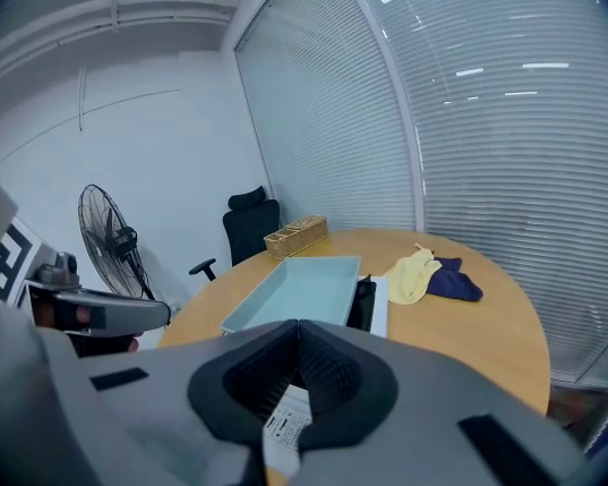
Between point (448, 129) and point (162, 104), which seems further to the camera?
point (162, 104)

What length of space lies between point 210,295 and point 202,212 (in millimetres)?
903

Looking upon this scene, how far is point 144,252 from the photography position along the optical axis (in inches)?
39.41

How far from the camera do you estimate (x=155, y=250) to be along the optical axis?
1053mm

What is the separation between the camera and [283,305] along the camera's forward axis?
0.916 ft

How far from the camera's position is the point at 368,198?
2.441 feet

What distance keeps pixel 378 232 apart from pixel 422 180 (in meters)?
0.272

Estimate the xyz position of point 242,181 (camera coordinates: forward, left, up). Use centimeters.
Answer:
(132.8, 51.3, 50.6)

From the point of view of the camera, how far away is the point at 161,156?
94.8 centimetres

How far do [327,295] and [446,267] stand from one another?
33.4cm

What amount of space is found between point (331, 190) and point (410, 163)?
42.7cm

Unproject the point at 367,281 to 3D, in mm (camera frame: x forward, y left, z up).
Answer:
(303, -116, -72)

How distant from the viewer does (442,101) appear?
1.173 ft

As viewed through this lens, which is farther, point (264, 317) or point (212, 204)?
point (212, 204)

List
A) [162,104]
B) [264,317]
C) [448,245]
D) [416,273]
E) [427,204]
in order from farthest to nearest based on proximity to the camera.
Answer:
[162,104]
[427,204]
[448,245]
[416,273]
[264,317]

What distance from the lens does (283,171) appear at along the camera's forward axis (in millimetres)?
1109

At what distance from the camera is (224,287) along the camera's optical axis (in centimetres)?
59.1
